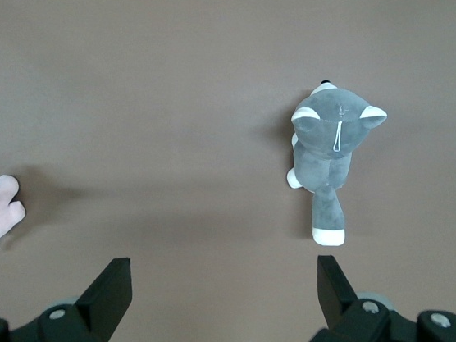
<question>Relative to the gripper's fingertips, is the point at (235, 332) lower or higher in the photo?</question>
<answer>The point at (235, 332) is lower in the photo.</answer>
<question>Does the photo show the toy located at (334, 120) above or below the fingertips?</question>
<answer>In the photo, the toy located at (334, 120) is above the fingertips.</answer>
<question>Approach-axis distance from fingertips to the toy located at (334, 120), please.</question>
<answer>30.7cm along the approach axis.</answer>
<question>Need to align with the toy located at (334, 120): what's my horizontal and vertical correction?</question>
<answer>14.3cm to the right and 6.3cm up.</answer>
